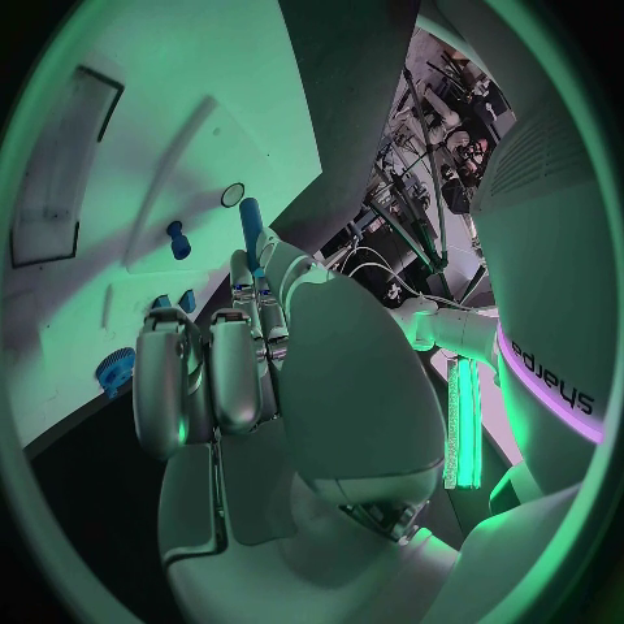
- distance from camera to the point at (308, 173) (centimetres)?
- Around 18.9 cm.
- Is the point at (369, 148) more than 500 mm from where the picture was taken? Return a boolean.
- False
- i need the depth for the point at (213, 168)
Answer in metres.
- Around 0.094 m.
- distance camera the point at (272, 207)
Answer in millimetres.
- Around 194 mm.
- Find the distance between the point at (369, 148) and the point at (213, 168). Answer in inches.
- Around 10.1 in.
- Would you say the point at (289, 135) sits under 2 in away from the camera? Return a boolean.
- False
